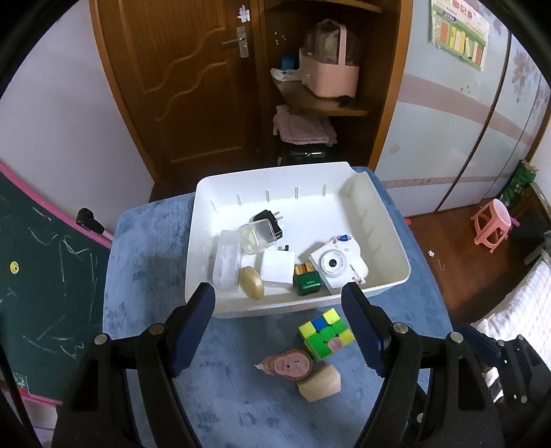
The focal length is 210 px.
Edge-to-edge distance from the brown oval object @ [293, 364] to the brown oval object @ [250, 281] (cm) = 8.8 cm
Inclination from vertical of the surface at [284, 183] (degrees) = 2 deg
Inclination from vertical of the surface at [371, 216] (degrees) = 4 deg
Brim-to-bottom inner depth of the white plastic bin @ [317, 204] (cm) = 7.7 cm
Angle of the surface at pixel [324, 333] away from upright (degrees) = 88 deg
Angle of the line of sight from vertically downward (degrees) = 35 deg
